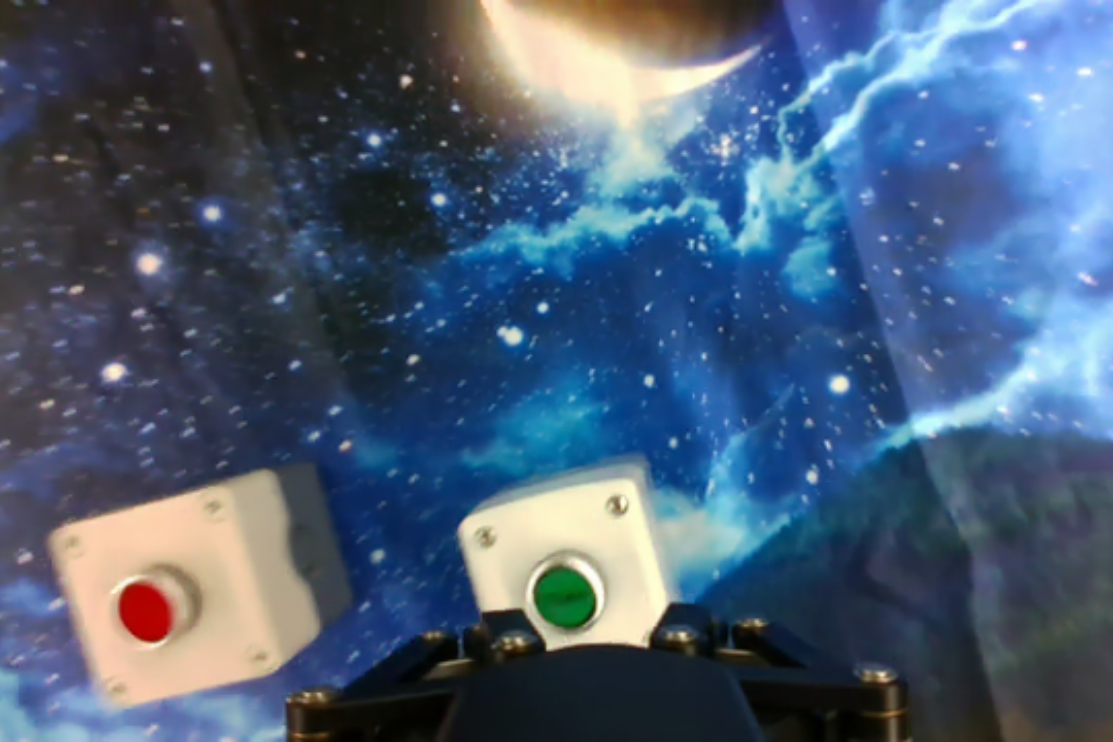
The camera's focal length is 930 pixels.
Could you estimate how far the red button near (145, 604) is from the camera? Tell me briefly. 0.341 metres or so.
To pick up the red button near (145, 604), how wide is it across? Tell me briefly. Looks like 0.021 metres.
